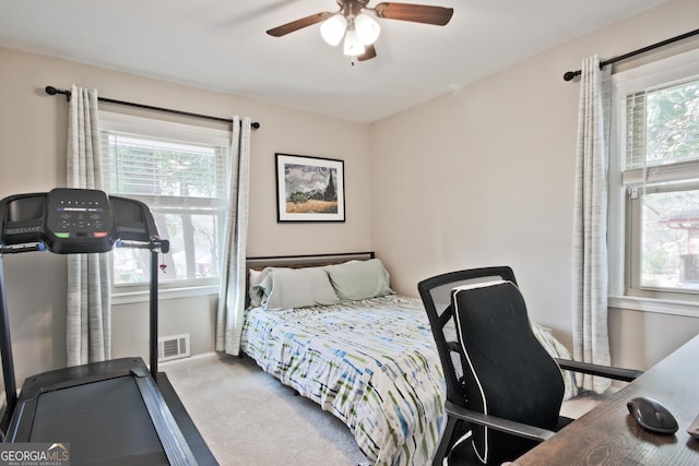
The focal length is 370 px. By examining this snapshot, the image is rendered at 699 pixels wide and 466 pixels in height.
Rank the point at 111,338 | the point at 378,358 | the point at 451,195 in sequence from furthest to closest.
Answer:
the point at 451,195 > the point at 111,338 > the point at 378,358

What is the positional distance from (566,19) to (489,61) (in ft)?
2.07

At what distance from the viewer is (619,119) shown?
248 cm

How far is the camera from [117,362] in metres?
2.54

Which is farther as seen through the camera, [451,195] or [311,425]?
[451,195]

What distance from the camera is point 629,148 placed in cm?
246

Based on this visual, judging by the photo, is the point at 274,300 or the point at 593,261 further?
the point at 274,300

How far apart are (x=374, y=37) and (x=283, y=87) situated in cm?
162

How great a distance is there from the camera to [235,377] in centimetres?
312

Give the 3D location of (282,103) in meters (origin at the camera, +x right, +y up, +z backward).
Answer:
(-0.69, 1.33, -3.82)

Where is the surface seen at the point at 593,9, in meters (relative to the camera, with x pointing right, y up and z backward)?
(1.51, 1.38, -2.30)

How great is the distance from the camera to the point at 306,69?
3.07 metres

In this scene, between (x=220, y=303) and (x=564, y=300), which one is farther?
(x=220, y=303)

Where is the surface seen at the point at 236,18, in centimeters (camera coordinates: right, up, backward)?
(-71, 135, -234)

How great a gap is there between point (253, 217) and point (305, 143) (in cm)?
100

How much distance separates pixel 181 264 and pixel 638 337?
3546 mm

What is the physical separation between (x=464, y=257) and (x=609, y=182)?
1299mm

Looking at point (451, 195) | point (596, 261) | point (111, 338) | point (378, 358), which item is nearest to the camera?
point (378, 358)

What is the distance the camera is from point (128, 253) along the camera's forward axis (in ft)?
10.2

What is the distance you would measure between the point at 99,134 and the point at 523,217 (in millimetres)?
3407

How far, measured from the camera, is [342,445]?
2.12 metres

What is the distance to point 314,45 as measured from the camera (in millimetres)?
2691

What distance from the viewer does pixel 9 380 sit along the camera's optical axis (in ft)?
6.77
